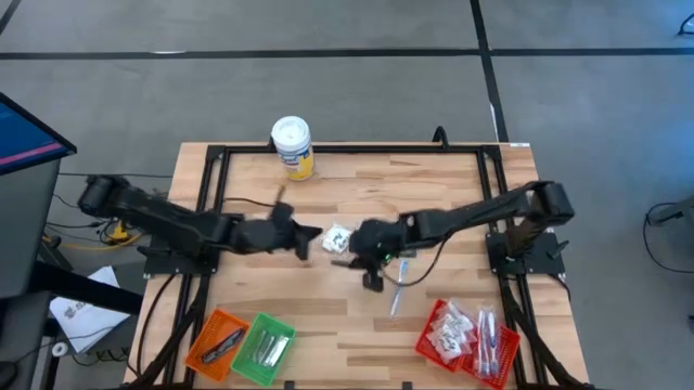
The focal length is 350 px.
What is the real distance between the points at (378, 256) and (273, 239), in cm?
24.5
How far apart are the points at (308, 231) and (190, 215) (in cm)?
26.6
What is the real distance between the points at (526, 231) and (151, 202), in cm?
82.3
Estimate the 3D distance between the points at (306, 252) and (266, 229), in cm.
10.9
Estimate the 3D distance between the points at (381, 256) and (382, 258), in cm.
0.7
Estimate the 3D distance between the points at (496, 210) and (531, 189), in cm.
11.2
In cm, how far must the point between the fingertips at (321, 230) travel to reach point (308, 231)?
5.0
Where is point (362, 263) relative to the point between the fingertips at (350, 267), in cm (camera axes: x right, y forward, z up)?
2.8, -6.7, 2.2
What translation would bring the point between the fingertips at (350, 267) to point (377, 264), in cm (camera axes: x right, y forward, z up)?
6.5, -6.1, 1.8
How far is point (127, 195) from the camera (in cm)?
67.8
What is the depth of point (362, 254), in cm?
76.2
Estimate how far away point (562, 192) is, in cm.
67.3
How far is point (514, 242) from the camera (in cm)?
88.6
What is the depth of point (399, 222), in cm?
74.2
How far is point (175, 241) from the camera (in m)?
0.867
